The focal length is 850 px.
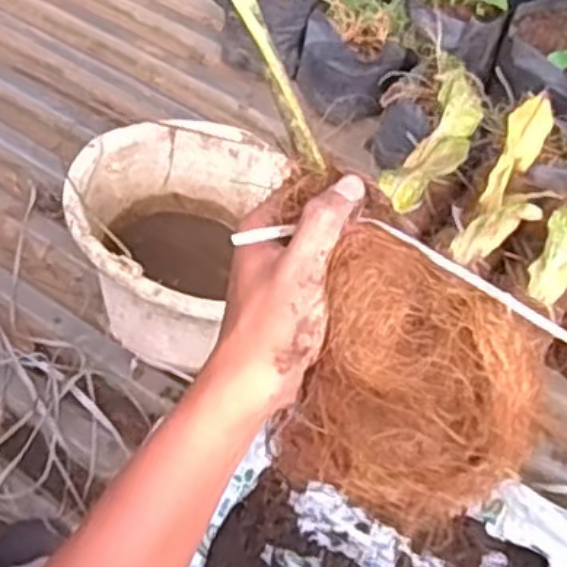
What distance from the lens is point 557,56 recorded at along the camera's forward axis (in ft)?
3.376

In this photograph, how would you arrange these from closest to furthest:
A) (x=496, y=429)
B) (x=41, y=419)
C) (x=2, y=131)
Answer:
1. (x=496, y=429)
2. (x=41, y=419)
3. (x=2, y=131)

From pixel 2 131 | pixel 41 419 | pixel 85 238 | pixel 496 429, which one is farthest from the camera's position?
pixel 2 131

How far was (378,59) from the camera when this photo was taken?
3.400ft

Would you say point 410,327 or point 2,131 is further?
point 2,131

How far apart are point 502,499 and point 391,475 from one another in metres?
0.420

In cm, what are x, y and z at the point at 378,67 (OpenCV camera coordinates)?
(11.6, -26.5, 103.7)

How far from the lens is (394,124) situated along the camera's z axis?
3.304 feet

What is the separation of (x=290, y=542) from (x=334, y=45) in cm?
57.7

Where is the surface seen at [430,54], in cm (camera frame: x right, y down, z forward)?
(18.0, -28.2, 104.2)

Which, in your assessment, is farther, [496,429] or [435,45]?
[435,45]

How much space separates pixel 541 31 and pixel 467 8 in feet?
0.321

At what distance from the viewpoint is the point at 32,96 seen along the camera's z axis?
105.5cm

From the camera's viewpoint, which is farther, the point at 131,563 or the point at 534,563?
the point at 534,563

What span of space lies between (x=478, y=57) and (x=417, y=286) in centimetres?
73.4

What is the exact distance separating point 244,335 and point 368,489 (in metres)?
0.089

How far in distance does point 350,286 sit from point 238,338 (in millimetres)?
60

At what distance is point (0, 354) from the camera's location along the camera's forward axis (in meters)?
0.834

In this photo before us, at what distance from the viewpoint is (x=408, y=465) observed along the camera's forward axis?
40.3 centimetres

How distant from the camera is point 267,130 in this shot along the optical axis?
1.104m

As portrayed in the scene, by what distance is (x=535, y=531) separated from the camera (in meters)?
0.779

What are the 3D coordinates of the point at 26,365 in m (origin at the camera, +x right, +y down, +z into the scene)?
(-0.254, 0.080, 0.842)

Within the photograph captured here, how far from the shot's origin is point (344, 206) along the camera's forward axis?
39.8 centimetres
